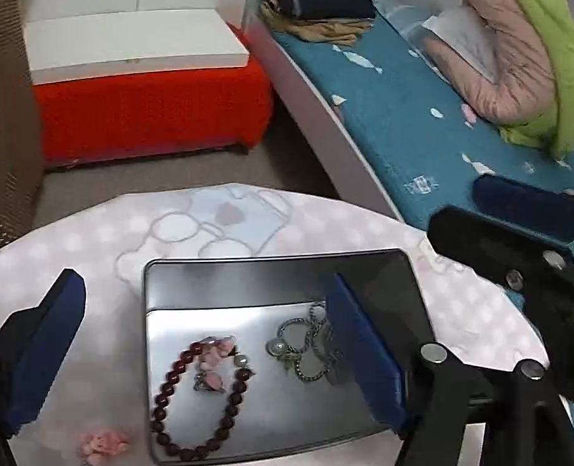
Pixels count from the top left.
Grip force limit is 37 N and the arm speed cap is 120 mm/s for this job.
- Between the small pink charm at (220, 347) and the shallow grey metal tray at (404, 272), what's the distance? (Unit: centimeters) Round it.
- Roughly 11 cm.
- Out of pixel (198, 56) and pixel (391, 74), which is closer in?
- Pixel (198, 56).
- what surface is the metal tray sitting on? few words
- A whitish patterned cloth or cover
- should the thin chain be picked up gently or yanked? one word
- Gently
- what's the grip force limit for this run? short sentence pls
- The grip force limit is 37 N.
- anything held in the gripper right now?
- No, the jaws are open with nothing gripped between them.
- Tell me the distance from the camera to the shallow grey metal tray at (404, 272). (Unit: centimeters) Round it.
- Roughly 21 cm.
- I need to know which of the small pink charm at (220, 347) and pixel (139, 429) is farther from the camera.
- The small pink charm at (220, 347).
